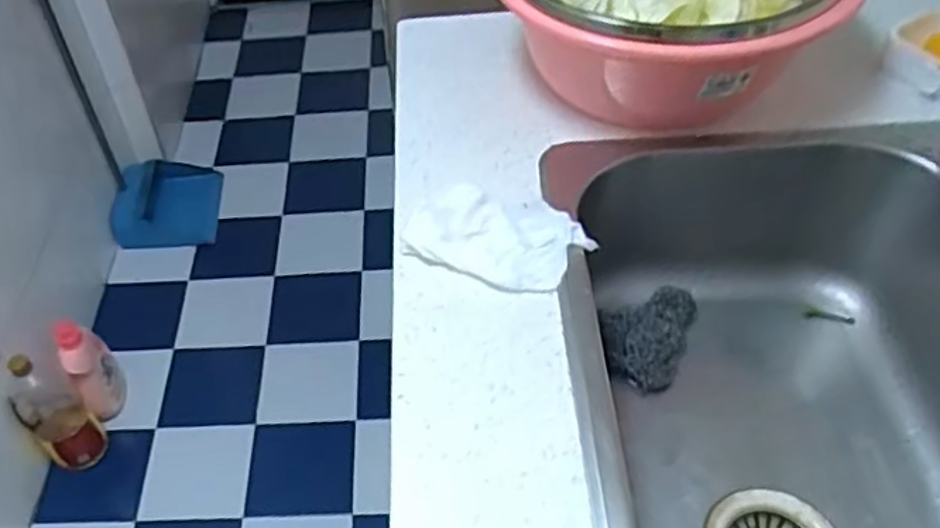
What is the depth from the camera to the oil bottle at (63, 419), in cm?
150.0
